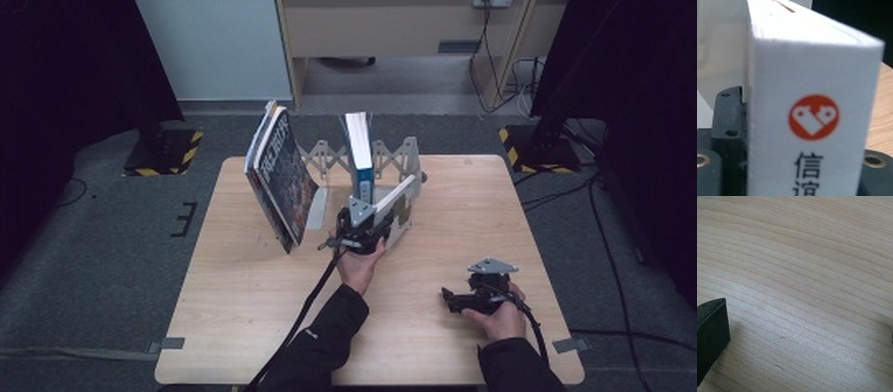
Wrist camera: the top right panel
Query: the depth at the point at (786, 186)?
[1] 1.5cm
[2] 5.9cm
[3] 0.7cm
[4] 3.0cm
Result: [2] 5.9cm
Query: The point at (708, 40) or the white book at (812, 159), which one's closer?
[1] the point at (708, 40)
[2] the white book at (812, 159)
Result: [2] the white book at (812, 159)
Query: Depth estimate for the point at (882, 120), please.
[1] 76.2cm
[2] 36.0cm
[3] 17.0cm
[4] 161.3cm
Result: [2] 36.0cm
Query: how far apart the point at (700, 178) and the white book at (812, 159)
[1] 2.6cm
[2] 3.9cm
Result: [1] 2.6cm
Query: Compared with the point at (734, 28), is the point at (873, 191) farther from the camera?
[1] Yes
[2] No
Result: [2] No
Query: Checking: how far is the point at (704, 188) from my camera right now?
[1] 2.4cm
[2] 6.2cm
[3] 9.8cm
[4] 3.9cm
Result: [2] 6.2cm
